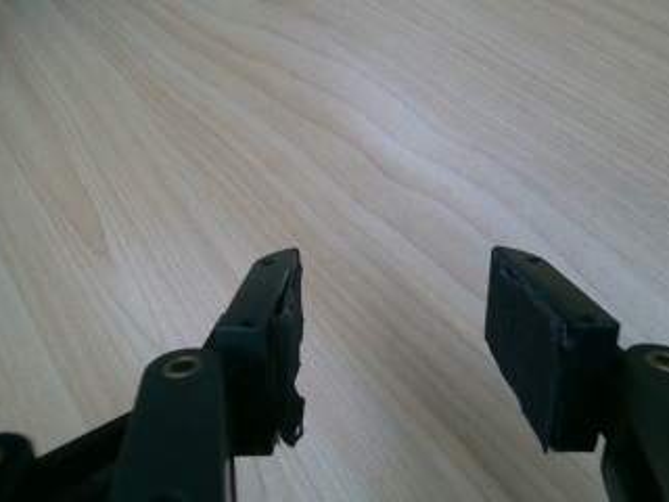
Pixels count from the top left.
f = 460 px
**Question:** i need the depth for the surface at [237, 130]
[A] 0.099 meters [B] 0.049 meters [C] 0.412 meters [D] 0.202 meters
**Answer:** D

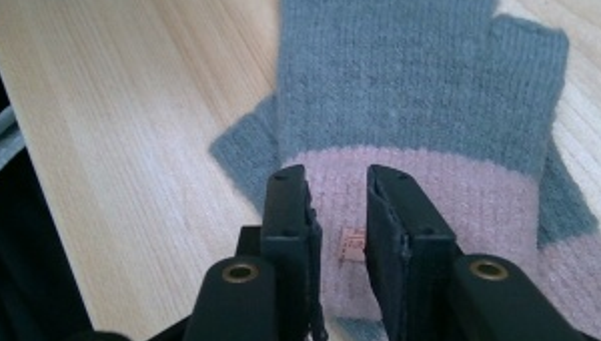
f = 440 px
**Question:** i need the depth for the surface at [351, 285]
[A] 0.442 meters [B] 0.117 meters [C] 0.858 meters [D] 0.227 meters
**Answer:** B

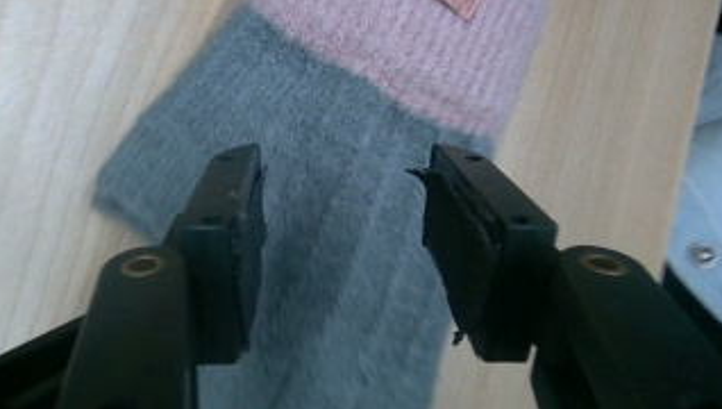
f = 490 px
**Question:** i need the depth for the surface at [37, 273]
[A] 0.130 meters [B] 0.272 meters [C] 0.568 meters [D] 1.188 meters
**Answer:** A

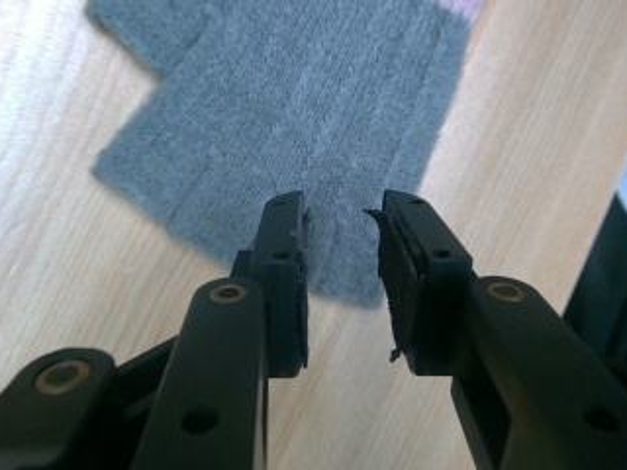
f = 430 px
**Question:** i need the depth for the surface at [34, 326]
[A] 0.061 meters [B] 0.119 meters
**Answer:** B

